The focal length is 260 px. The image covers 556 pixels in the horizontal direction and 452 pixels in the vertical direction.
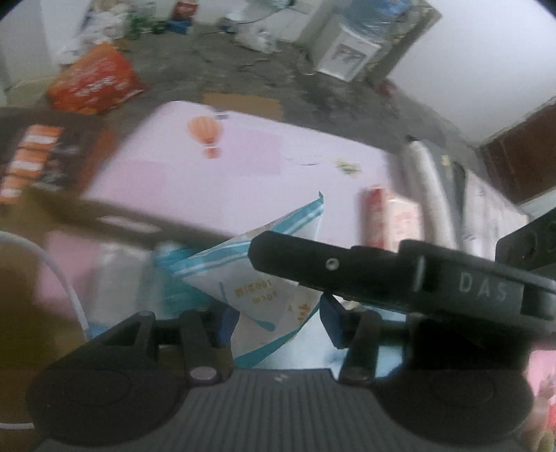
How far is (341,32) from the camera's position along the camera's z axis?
1.03 m

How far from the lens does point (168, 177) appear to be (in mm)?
361

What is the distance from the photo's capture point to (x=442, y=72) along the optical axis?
1330 mm

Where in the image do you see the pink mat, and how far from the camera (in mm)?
(243, 167), 418 mm

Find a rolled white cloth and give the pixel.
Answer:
[427,187]

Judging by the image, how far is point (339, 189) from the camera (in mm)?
485

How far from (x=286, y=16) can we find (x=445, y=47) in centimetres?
106.8

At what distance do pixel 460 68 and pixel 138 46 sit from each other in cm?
208.4

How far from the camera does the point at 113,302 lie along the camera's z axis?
0.26 metres

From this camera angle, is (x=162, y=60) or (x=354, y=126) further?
(x=354, y=126)

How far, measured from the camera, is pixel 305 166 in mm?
470

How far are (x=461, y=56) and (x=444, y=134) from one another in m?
0.73

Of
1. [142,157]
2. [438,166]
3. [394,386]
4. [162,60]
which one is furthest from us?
[162,60]

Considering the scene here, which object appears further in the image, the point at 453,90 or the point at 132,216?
the point at 453,90

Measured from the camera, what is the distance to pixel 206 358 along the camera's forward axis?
67mm

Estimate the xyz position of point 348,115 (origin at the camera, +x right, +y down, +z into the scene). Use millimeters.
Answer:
(374, -655, 1277)

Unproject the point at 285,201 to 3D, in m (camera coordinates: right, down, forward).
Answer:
(0.009, -0.058, 0.431)

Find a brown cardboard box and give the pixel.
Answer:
[21, 278]

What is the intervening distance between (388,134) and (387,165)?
1.01m

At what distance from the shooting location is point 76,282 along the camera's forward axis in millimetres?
249

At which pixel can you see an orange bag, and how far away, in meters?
[97, 83], 0.707 meters
